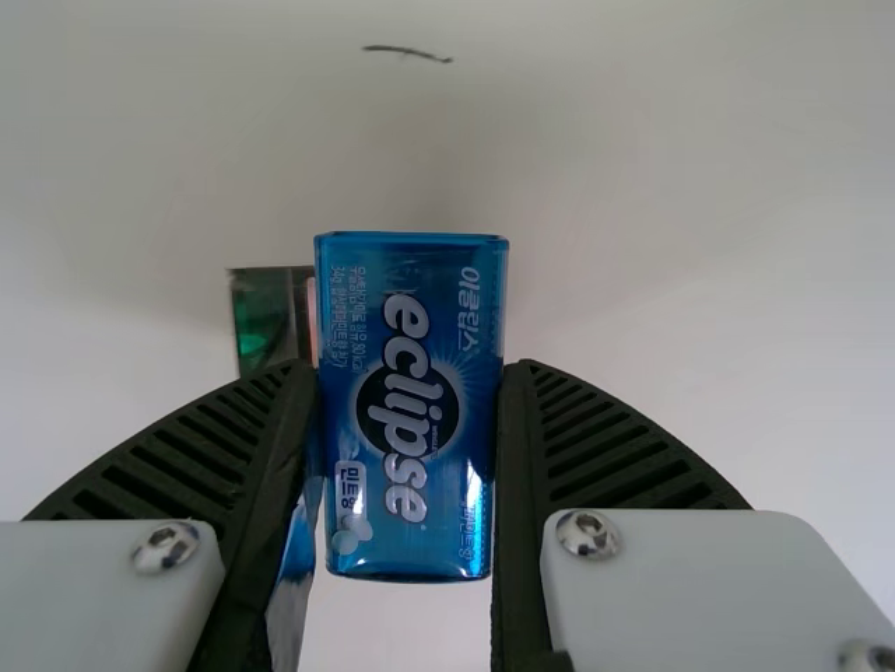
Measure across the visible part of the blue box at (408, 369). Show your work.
Actual span ≈ 7.3 cm
Endpoints: (404, 580), (412, 234)
Span in the image = sqrt((412 - 404)^2 + (580 - 234)^2) = 346 px
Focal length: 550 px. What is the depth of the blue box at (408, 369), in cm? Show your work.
Distance from the camera = focal length * actual span / span in the image = 550 * 7.3 / 346 = 11.6 cm
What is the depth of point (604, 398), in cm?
10.7
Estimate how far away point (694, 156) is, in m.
0.15
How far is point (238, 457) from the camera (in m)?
0.09
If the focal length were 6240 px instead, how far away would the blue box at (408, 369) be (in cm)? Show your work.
Distance from the camera = focal length * actual span / span in the image = 6240 * 7.3 / 346 = 131.7 cm
